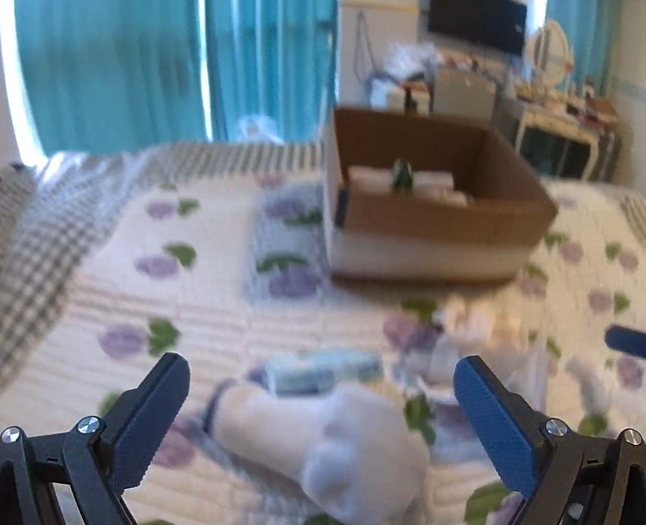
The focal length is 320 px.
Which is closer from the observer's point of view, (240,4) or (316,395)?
(316,395)

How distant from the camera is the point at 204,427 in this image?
0.159 m

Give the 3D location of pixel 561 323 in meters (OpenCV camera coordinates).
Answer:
(0.264, 0.066, 0.280)

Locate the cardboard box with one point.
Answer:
[432,224]

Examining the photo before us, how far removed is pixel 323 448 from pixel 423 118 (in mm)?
368

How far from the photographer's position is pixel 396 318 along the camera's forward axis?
0.279 meters

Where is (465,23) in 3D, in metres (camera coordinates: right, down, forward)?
(0.907, -1.514, 1.474)

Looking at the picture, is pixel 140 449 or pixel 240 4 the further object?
pixel 240 4

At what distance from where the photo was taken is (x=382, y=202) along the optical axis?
9.10 inches

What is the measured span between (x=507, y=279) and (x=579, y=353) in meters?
0.118

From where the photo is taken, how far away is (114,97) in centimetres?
98.7

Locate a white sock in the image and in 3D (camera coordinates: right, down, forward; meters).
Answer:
(322, 443), at (0.000, 0.092, 0.145)

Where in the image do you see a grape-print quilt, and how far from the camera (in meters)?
[218, 291], 0.284 meters

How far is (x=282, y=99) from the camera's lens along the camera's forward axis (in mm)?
1958

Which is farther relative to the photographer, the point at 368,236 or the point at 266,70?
the point at 266,70

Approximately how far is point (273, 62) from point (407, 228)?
2.069m

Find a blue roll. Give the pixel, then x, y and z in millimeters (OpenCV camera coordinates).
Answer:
(327, 371), at (3, 66, 187)

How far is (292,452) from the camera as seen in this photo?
0.147 m

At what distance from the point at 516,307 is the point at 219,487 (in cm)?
31.7

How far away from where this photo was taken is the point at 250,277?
30.3cm

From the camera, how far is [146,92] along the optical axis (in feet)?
3.948
